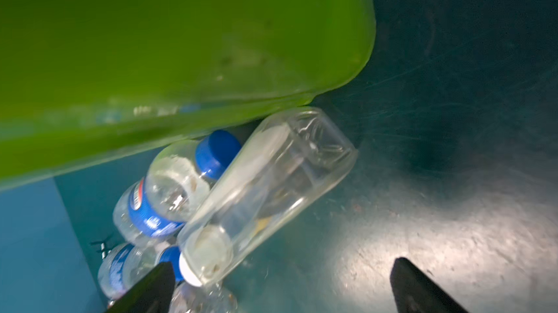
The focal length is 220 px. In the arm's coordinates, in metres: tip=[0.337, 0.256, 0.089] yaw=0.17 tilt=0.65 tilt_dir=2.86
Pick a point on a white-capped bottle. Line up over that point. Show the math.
White-capped bottle: at (266, 196)
Where the gripper would land: (332, 206)
Error right in the picture ≈ -0.017 m
Error up in the picture ≈ 0.023 m
Picture right, in the arm's axes = (cos(yaw), sin(yaw)) = (cos(0.17), sin(0.17)) = (0.986, 0.169)
Picture up, in the arm's axes = (-sin(yaw), cos(yaw)) = (-0.169, 0.986)
Move = error right × picture right + error up × picture up = -0.017 × (0.986, 0.169) + 0.023 × (-0.169, 0.986) = (-0.021, 0.020) m
Target = tip + move = (0.337, 0.256) + (-0.021, 0.020) = (0.316, 0.276) m
Length of the move = √((-0.021)² + 0.020²) = 0.029 m
Lined up before moving (within 0.02 m)? 0.029 ≥ 0.02, so no
